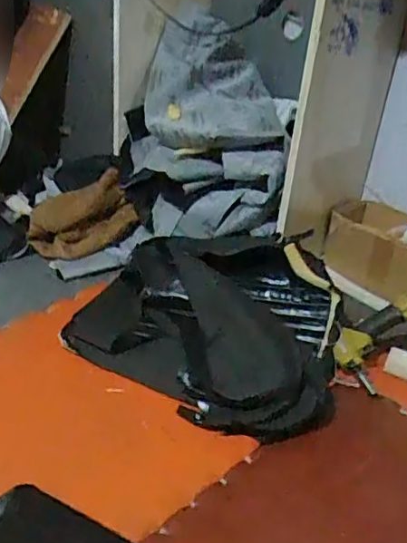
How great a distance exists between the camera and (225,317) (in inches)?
41.25

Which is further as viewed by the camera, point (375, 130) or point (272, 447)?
point (375, 130)

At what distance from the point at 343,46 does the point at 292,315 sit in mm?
536

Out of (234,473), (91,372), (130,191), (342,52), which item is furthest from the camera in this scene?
(130,191)

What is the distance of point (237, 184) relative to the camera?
119.4 centimetres

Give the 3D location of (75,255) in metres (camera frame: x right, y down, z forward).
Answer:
(-0.276, -0.033, 1.285)

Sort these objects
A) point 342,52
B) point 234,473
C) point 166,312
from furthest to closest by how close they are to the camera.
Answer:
point 342,52
point 166,312
point 234,473

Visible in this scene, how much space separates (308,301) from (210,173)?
33.3 centimetres

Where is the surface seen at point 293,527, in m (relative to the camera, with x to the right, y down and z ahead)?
(0.116, 0.331, 0.729)

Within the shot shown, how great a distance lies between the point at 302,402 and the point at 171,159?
61.8 cm

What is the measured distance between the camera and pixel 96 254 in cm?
126.0

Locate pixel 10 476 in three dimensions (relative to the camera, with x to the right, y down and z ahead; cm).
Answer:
(-25.3, 26.9, 75.2)

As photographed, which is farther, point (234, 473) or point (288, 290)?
point (288, 290)

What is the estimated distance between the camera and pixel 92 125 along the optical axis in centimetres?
148.5

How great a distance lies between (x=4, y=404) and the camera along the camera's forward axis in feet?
2.80

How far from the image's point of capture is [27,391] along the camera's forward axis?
88.6cm

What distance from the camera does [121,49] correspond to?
134.5cm

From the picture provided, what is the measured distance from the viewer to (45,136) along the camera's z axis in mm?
1509

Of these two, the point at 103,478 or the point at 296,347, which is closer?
the point at 103,478

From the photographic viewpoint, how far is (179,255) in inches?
43.86

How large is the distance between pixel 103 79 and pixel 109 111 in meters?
0.07

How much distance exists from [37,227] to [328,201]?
0.67 meters

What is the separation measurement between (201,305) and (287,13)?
71.1 centimetres
